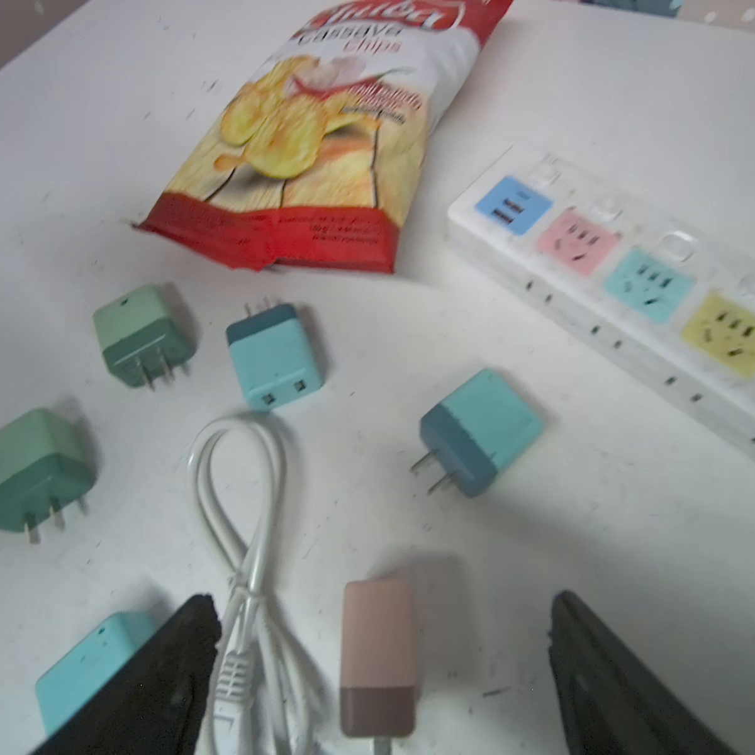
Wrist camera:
how far is the white pastel-socket power strip from the camera along each axis (x right, y down, z forward)? give three numbers in inches.
(6.2, -1.2, 8.4)
What is the position of the pink-and-brown plastic plug relative to the gripper's fingertip point, as x, y, z in inches with camera axes x right, y down, z forward?
(0.0, 1.7, 2.3)
